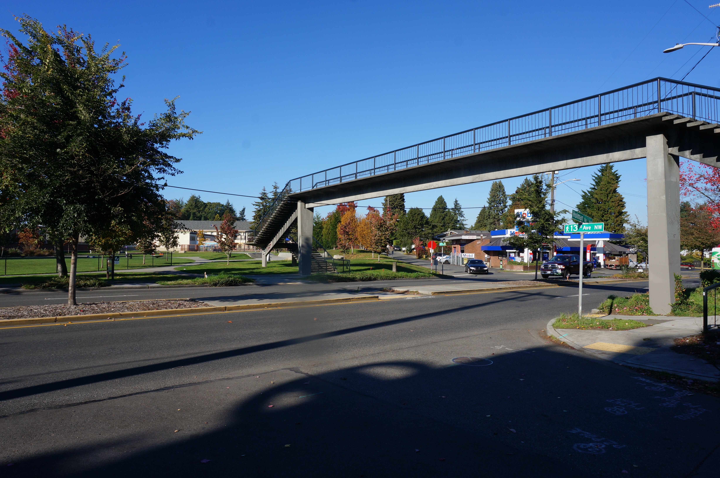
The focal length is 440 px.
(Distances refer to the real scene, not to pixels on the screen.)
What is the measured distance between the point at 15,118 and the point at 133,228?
4.19 metres

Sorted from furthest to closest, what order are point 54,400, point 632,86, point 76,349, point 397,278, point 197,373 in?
1. point 397,278
2. point 632,86
3. point 76,349
4. point 197,373
5. point 54,400

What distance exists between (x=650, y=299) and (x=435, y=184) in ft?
39.9

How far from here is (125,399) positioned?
19.2ft

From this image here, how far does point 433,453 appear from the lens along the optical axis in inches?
171

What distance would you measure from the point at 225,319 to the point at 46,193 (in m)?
5.77

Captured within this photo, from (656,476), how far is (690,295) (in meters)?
14.7

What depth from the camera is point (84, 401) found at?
5.74m

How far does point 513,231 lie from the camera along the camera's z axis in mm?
52500

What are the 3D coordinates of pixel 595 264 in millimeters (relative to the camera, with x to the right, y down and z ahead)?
(35455, 3824, 65625)

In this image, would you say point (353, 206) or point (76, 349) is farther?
point (353, 206)

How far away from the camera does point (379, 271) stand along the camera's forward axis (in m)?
35.0

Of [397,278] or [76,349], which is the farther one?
[397,278]

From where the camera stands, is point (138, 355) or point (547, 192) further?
point (547, 192)

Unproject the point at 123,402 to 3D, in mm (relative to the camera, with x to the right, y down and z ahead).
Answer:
(-3110, 2157, 5742)

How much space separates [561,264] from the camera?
3816 cm

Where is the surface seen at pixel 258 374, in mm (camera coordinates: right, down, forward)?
(-1678, 2236, 7215)

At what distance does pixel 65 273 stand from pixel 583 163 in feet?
85.1

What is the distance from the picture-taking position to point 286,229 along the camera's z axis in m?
36.0

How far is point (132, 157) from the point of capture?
13.0 meters

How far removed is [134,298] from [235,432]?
14.4m

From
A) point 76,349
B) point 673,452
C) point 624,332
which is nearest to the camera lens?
point 673,452

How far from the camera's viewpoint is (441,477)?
12.6ft
